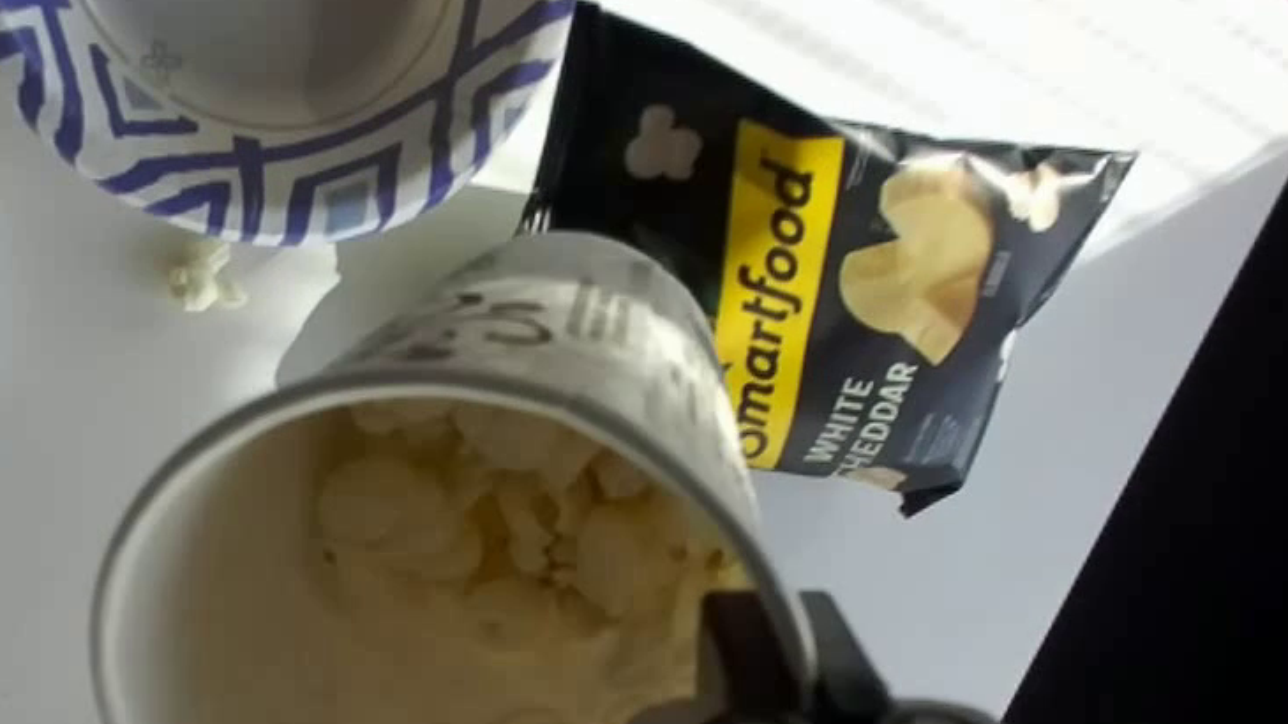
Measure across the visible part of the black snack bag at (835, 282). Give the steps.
Physical size ≈ 14.5 cm
Edge pixels: (531, 197), (1013, 332)
Size in pixels = √((1013 - 531)² + (332 - 197)²) = 501 px
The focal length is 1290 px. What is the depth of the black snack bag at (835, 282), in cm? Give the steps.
Distance from the camera = focal length · physical size / size in pixels = 1290 · 14.5 / 501 = 37.3 cm
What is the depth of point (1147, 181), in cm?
43.5
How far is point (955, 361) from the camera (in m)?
0.375
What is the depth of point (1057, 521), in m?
0.482
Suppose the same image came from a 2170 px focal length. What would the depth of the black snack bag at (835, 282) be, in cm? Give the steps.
Distance from the camera = focal length · physical size / size in pixels = 2170 · 14.5 / 501 = 62.8 cm
